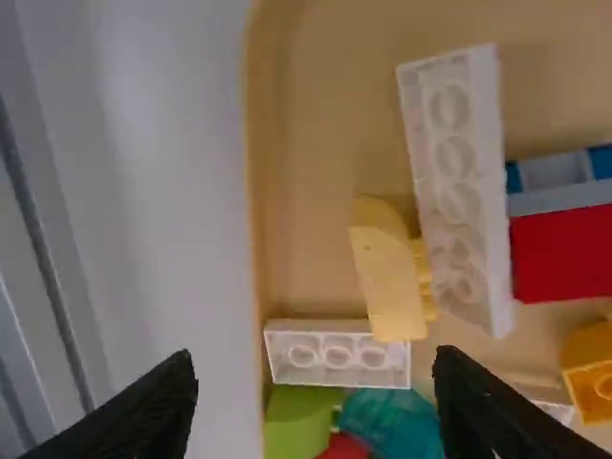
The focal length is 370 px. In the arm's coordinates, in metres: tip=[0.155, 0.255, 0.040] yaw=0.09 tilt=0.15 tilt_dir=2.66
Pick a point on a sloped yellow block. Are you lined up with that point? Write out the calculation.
Sloped yellow block: pixel (388, 287)
Going straight down, the gripper lands at: (336, 251)
Offset right in the picture ≈ 0.021 m
Offset up in the picture ≈ 0.000 m
Picture right, in the arm's axes = (cos(yaw), sin(yaw)) = (cos(0.09), sin(0.09)) = (0.996, 0.090)
Picture up, in the arm's axes = (-sin(yaw), cos(yaw)) = (-0.090, 0.996)
Move = offset right * picture right + offset up * picture up = 0.021 * (0.996, 0.090) + 0.000 * (-0.090, 0.996) = (0.021, 0.002) m
Goal = tip + move = (0.155, 0.255) + (0.021, 0.002) = (0.176, 0.257) m
Length of the move = sqrt(0.021^2 + 0.002^2) = 0.021 m
Lined up (within 0.02 m)? 0.021 >= 0.02, so no
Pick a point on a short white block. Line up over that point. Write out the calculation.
Short white block: pixel (336, 353)
Going straight down, the gripper lands at: (336, 251)
Offset right in the picture ≈ 0.001 m
Offset up in the picture ≈ -0.046 m
Picture right, in the arm's axes = (cos(yaw), sin(yaw)) = (cos(0.09), sin(0.09)) = (0.996, 0.090)
Picture up, in the arm's axes = (-sin(yaw), cos(yaw)) = (-0.090, 0.996)
Move = offset right * picture right + offset up * picture up = 0.001 * (0.996, 0.090) + (-0.046) * (-0.090, 0.996) = (0.005, -0.046) m
Goal = tip + move = (0.155, 0.255) + (0.005, -0.046) = (0.160, 0.209) m
Length of the move = sqrt(0.005^2 + (-0.046)^2) = 0.046 m
Lined up already (within 0.02 m)? 0.046 >= 0.02, so no
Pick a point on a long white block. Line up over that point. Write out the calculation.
Long white block: pixel (460, 190)
Going straight down, the gripper lands at: (336, 251)
Offset right in the picture ≈ 0.043 m
Offset up in the picture ≈ 0.033 m
Picture right, in the arm's axes = (cos(yaw), sin(yaw)) = (cos(0.09), sin(0.09)) = (0.996, 0.090)
Picture up, in the arm's axes = (-sin(yaw), cos(yaw)) = (-0.090, 0.996)
Move = offset right * picture right + offset up * picture up = 0.043 * (0.996, 0.090) + 0.033 * (-0.090, 0.996) = (0.040, 0.037) m
Goal = tip + move = (0.155, 0.255) + (0.040, 0.037) = (0.195, 0.292) m
Length of the move = sqrt(0.040^2 + 0.037^2) = 0.054 m
Lined up already (within 0.02 m)? 0.054 >= 0.02, so no
